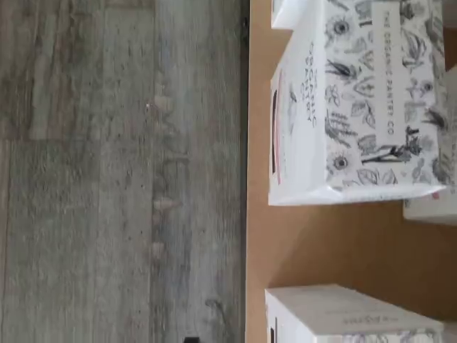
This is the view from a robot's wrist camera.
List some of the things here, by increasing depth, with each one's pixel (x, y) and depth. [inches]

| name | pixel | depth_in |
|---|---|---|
| white patterned box | [358, 113] | 8.5 |
| white patterned box | [330, 314] | 9.9 |
| white patterned box | [439, 207] | 13.3 |

